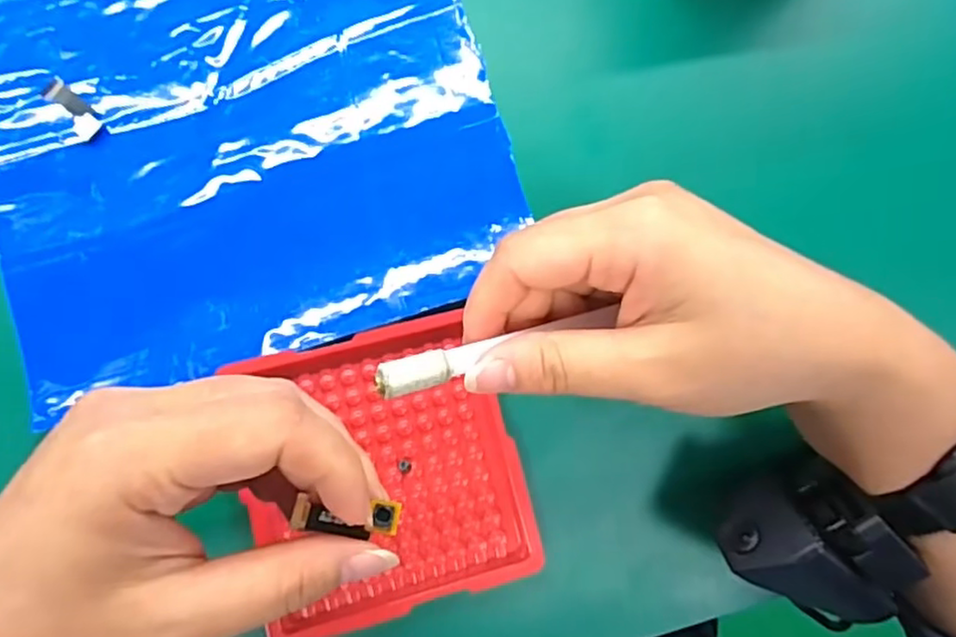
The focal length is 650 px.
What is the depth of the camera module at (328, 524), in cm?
17.9
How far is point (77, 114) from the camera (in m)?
0.246
